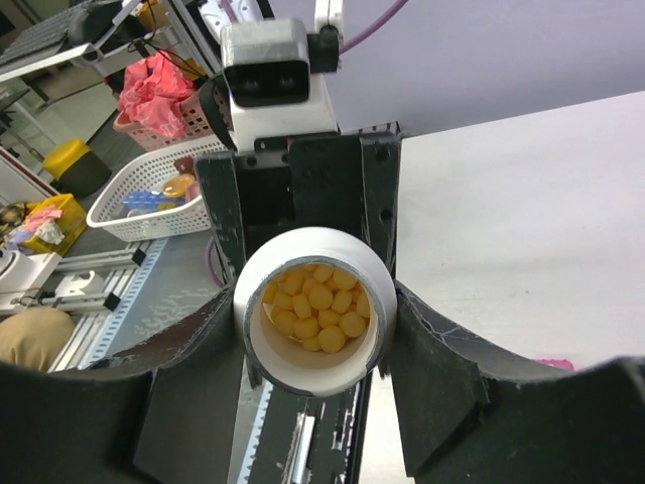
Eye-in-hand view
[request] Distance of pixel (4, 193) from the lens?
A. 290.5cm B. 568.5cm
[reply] A
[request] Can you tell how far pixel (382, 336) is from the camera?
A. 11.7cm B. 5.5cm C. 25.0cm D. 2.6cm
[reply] A
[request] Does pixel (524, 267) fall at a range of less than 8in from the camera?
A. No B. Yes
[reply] A
